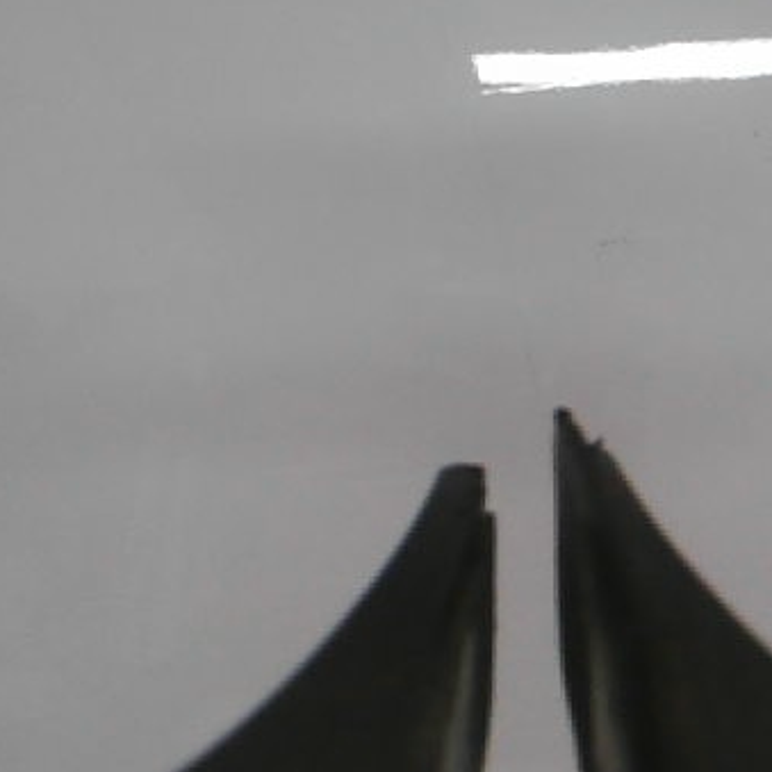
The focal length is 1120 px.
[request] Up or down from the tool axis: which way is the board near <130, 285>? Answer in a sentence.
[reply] In the gripper's frame, the vertical direction toward the board near <130, 285> is down.
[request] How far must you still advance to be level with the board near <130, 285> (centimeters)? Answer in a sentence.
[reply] Measured along the approach axis, the fingertips are short of the board near <130, 285> by 23.2 cm.
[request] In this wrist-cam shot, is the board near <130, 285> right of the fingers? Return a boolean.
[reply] False
